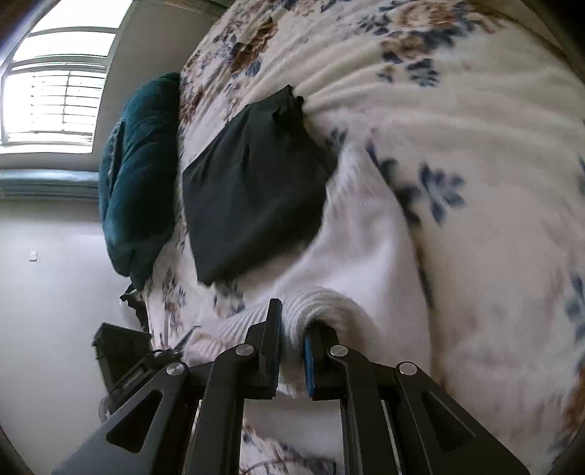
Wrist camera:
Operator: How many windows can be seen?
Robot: There is one window.
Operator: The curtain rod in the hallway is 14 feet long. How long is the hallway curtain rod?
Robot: 14 feet
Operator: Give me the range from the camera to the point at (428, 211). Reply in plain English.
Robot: The range from the camera to the point at (428, 211) is 17.8 cm.
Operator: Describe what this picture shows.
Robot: A black gripper is at a pale, soft garment on a floral-patterned sheet, with a folded dark cloth nearby and a bright window off to the left.
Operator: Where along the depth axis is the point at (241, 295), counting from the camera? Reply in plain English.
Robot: The point at (241, 295) has a depth from the camera of 38.8 cm.
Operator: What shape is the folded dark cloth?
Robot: Roughly rectangular
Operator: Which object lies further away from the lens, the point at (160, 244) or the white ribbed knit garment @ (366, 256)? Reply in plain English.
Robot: Between the white ribbed knit garment @ (366, 256) and the point at (160, 244), the one that lies farther from the camera is the point at (160, 244).
